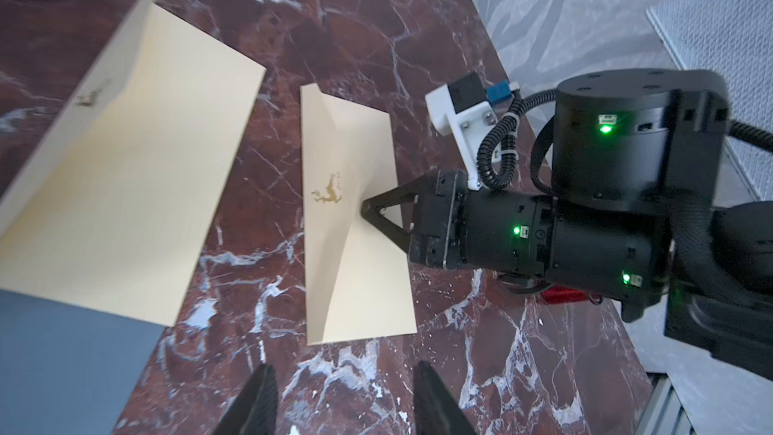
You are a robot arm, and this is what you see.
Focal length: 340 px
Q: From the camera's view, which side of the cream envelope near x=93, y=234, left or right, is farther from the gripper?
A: Left
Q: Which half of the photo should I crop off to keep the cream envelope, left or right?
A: Right
